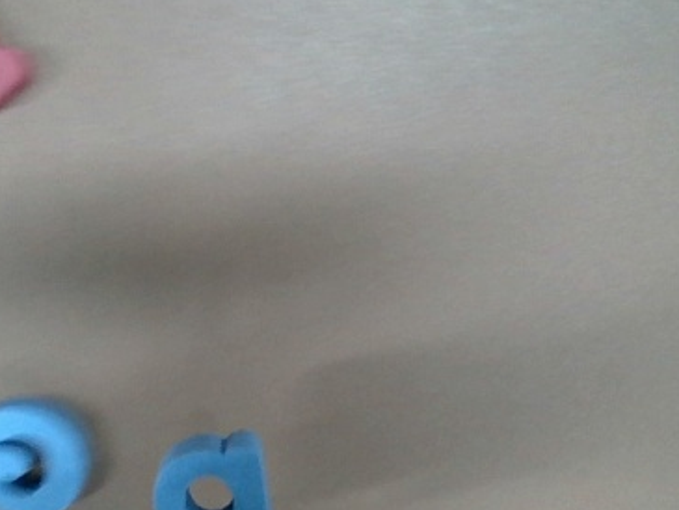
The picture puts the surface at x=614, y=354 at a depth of 186 mm.
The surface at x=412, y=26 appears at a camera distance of 169 mm.
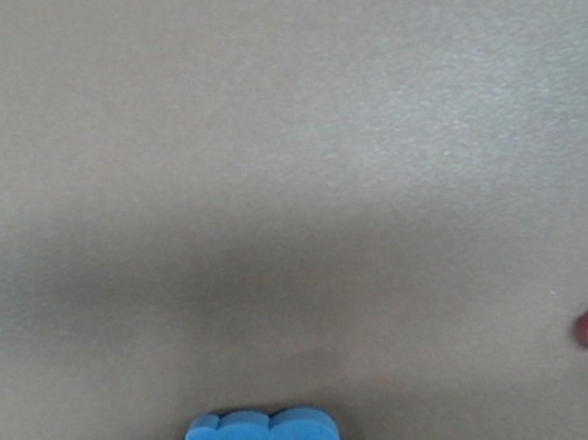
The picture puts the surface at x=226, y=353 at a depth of 155 mm.
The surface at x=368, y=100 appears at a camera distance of 150 mm.
